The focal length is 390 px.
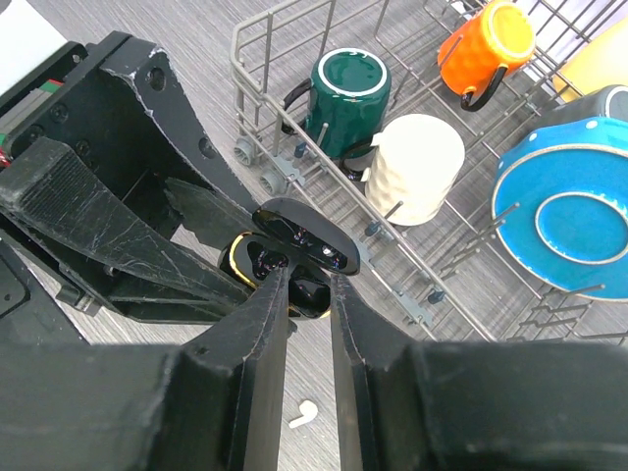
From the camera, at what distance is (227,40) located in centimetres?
51.2

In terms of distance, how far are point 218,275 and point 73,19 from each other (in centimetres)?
51.1

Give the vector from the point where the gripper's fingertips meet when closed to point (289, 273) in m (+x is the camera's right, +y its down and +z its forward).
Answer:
(-0.008, -0.002, 0.017)

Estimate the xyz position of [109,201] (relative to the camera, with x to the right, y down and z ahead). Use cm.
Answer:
(-6.6, -1.1, 12.2)

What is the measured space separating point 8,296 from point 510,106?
0.648 metres

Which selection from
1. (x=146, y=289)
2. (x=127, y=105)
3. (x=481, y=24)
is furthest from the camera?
(x=481, y=24)

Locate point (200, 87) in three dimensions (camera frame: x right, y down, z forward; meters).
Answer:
(-0.145, -0.186, 0.483)

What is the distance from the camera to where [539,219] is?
0.380 meters

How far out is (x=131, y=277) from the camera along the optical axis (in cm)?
16.3

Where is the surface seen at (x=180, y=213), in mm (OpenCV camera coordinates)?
(-66, -11, 188)

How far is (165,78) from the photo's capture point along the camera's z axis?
0.443 ft

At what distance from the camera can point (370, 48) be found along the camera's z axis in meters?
0.548

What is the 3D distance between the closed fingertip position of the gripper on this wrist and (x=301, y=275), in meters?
0.019

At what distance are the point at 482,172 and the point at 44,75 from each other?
496mm

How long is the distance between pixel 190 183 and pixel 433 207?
0.955 feet

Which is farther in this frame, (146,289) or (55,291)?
(55,291)

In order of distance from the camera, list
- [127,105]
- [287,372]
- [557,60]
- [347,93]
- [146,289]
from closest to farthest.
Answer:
[127,105]
[146,289]
[347,93]
[287,372]
[557,60]

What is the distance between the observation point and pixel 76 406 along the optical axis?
3.1 centimetres

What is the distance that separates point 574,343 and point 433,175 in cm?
33.8

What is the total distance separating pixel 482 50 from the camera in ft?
1.461

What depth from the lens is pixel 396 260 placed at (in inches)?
17.98

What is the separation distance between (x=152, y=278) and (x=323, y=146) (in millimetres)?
318

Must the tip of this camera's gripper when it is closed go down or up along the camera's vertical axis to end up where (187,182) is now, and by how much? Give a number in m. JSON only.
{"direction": "up", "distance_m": 0.040}

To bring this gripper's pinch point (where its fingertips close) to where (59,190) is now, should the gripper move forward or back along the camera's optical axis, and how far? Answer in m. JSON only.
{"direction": "back", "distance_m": 0.042}

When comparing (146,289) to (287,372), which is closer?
(146,289)

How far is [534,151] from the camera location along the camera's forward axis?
1.131 feet
